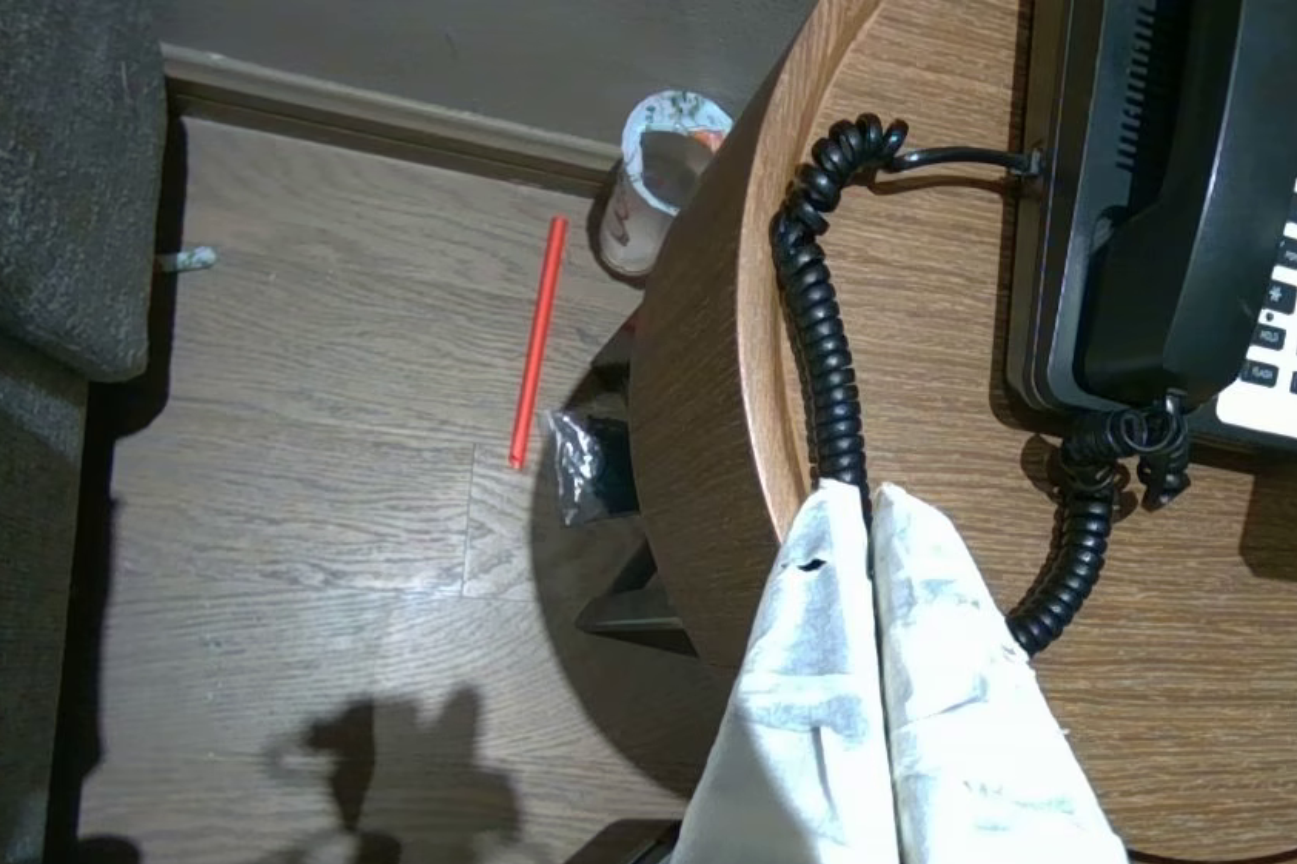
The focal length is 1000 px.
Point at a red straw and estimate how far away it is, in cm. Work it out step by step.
Pixel: (559, 225)
Opposite edges: (515, 468), (560, 215)
Apparent span = sqrt((560 - 515)^2 + (468 - 215)^2) = 257 px
Actual span ≈ 23.8 cm
Distance = focal length * actual span / apparent span = 1000 * 23.8 / 257 = 92.6 cm
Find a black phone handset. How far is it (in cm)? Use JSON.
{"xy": [1120, 433], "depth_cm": 32.1}
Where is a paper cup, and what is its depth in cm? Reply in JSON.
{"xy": [676, 125], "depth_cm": 77.4}
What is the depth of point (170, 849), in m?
0.782
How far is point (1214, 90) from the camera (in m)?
0.296
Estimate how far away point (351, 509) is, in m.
0.842
